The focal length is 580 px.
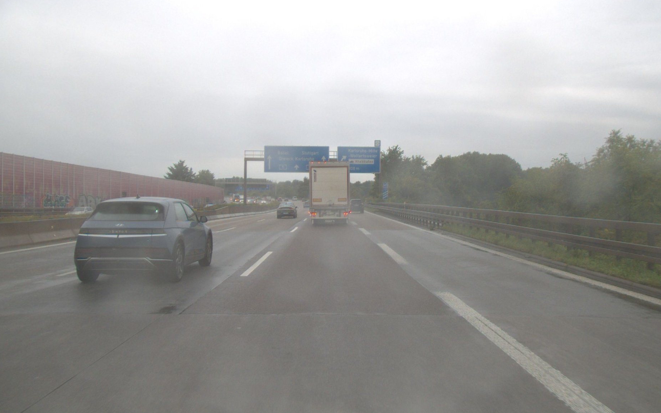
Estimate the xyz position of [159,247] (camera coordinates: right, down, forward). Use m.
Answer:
(-2.74, 0.63, 9.33)

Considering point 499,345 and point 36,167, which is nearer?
point 499,345

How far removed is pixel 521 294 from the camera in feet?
32.3

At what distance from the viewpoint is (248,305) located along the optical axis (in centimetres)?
885

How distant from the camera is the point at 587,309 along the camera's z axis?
853 centimetres

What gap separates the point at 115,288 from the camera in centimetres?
919

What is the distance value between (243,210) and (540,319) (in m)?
73.8

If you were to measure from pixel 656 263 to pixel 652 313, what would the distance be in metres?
4.09

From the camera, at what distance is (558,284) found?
1110cm

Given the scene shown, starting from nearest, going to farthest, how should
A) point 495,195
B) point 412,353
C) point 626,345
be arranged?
point 412,353 < point 626,345 < point 495,195

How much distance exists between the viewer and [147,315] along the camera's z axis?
26.3 ft

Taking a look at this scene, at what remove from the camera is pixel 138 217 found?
9.44 meters

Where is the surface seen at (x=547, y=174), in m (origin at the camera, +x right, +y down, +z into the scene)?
(11.73, -1.66, 31.17)

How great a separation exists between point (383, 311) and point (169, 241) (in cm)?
432

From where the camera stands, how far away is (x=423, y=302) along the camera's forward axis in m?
8.91

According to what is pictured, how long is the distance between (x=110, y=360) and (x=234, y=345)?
1348 mm

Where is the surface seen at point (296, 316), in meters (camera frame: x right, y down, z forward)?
(-0.46, 1.44, 7.92)

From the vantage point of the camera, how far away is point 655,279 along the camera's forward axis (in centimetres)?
1053

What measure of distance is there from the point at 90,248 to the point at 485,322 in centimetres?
598

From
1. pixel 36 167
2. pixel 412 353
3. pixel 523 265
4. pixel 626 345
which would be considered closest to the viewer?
pixel 412 353

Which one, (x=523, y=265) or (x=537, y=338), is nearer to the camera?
(x=537, y=338)

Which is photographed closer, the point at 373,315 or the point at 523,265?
the point at 373,315

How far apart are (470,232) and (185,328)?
1960 cm
